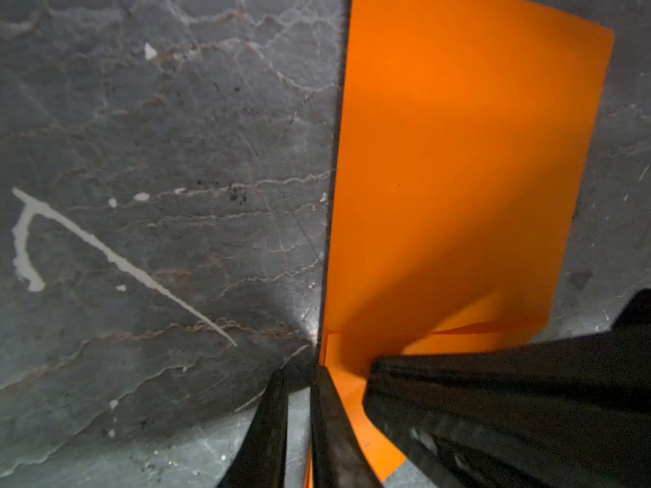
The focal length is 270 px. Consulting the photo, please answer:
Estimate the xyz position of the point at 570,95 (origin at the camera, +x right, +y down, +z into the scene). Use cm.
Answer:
(9.1, -5.2, 10.9)

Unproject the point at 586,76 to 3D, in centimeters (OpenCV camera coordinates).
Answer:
(9.8, -5.9, 11.0)

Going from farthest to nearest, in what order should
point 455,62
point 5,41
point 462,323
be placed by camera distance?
point 462,323 > point 455,62 > point 5,41

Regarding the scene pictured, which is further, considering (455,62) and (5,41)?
(455,62)

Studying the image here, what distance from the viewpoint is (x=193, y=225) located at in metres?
0.08

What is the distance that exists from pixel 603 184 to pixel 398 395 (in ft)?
0.42

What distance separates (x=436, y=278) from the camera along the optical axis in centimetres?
10.4

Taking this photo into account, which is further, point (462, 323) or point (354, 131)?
point (462, 323)

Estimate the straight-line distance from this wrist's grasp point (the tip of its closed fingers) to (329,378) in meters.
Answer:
0.01

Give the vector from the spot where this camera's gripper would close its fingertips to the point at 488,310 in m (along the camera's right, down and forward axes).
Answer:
(0.074, -0.022, 0.021)

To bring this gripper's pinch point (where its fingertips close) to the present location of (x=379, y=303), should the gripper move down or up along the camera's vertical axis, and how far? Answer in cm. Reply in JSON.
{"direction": "up", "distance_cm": 2.8}

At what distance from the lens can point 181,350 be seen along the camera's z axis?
8.3 centimetres

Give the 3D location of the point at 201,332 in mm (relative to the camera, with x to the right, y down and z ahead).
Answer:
(-39, 26, 83)

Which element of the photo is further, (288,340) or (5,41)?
(288,340)

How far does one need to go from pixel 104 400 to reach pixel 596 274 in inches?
8.10

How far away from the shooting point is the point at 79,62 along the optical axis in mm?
58

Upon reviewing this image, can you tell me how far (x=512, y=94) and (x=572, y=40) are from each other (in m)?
0.03

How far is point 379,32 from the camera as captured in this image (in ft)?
0.26

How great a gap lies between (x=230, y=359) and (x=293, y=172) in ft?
0.20

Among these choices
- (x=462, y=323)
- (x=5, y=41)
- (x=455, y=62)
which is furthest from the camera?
(x=462, y=323)

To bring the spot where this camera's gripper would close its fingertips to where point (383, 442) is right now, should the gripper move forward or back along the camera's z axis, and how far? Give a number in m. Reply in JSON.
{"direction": "forward", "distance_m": 0.019}

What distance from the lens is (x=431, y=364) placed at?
3.40 inches

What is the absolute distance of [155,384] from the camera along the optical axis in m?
0.08

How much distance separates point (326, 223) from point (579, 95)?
10.9 cm

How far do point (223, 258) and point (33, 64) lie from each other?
0.205 ft

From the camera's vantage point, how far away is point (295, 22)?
0.07 metres

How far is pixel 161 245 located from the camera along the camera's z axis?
0.243ft
